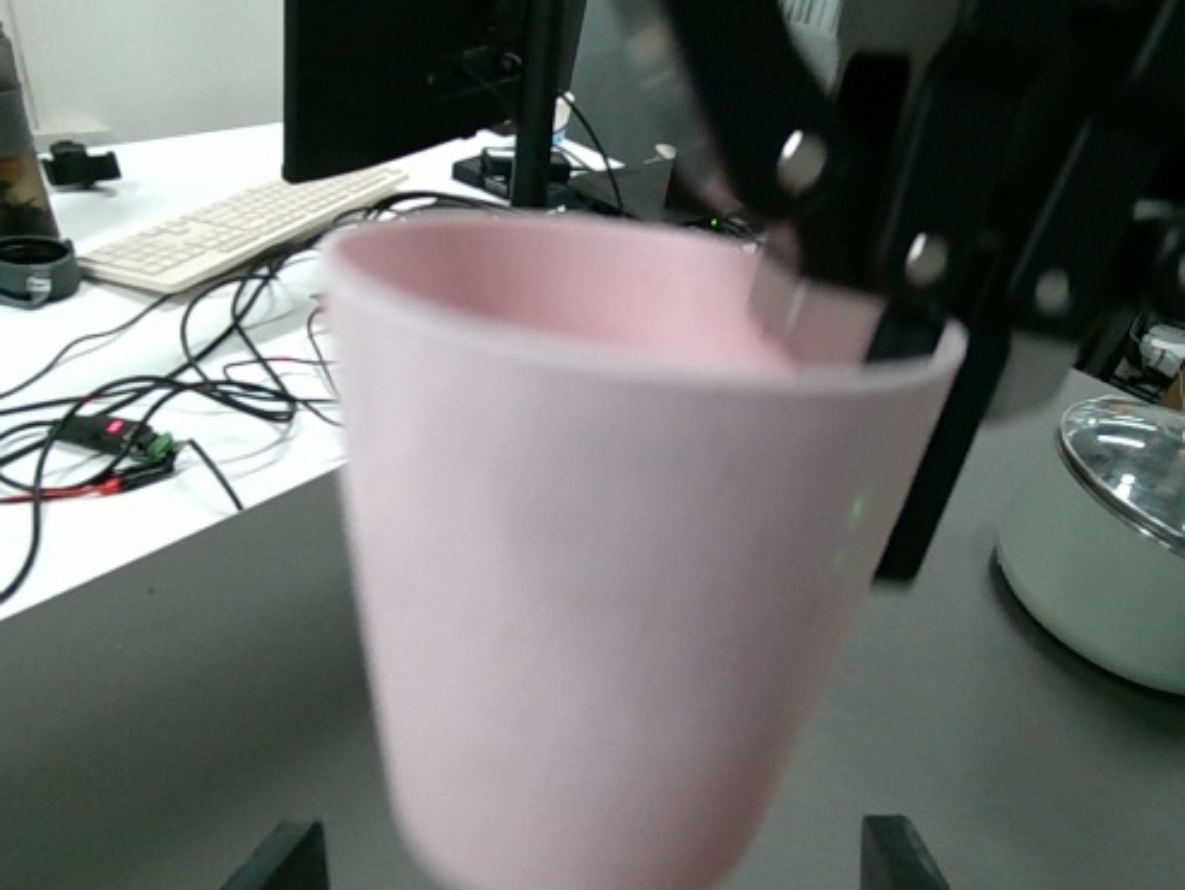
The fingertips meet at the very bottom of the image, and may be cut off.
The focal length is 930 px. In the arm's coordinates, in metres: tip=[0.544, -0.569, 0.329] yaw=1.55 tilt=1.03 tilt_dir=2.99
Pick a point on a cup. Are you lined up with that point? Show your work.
Cup: pixel (628, 566)
Going straight down, the gripper lands at: (598, 879)
Offset right in the picture ≈ -0.006 m, ignoring height (the point only appears right of the landing spot because of the viewpoint)
Offset up in the picture ≈ 0.001 m
Picture right, in the arm's axes = (cos(yaw), sin(yaw)) = (cos(1.55), sin(1.55)) = (0.021, 1.000)
Picture up, in the arm's axes = (-sin(yaw), cos(yaw)) = (-1.000, 0.021)
Move = offset right × picture right + offset up × picture up = -0.006 × (0.021, 1.000) + 0.001 × (-1.000, 0.021) = (-0.001, -0.006) m
Goal = tip + move = (0.544, -0.569) + (-0.001, -0.006) = (0.543, -0.575) m
Length of the move = √((-0.001)² + (-0.006)²) = 0.006 m
Lined up (within 0.02 m)? 0.006 < 0.02, so yes
